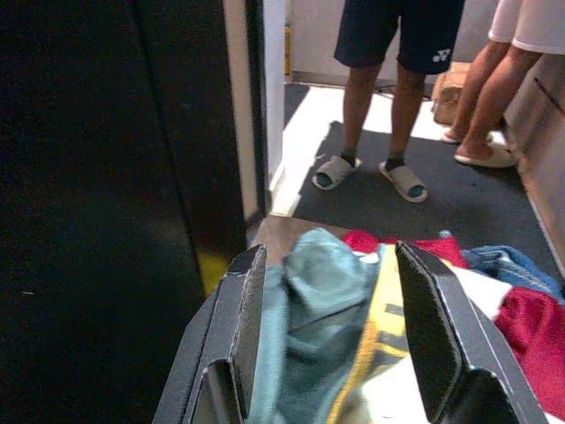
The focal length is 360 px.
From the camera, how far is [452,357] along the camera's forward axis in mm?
70

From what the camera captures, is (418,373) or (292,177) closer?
(418,373)

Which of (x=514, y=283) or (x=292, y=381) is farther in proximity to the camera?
(x=514, y=283)

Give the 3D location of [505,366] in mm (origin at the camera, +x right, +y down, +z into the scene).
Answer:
(41, 28, 67)

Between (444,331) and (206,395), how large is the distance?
49 millimetres

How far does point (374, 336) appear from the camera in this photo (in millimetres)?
157

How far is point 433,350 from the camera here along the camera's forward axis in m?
0.080

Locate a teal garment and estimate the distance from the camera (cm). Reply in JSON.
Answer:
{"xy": [313, 309], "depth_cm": 20.6}

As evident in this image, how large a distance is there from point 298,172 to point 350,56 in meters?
0.470

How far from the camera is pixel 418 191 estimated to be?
1.315 m

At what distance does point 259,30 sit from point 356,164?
0.694m

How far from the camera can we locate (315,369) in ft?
0.631

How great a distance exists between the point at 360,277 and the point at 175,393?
151mm

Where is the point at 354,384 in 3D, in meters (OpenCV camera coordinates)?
(0.034, 0.082, 0.173)

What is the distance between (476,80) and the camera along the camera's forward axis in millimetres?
1437

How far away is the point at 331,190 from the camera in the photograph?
4.423 ft

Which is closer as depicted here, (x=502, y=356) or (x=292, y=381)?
(x=502, y=356)

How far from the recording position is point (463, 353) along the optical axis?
6.8cm
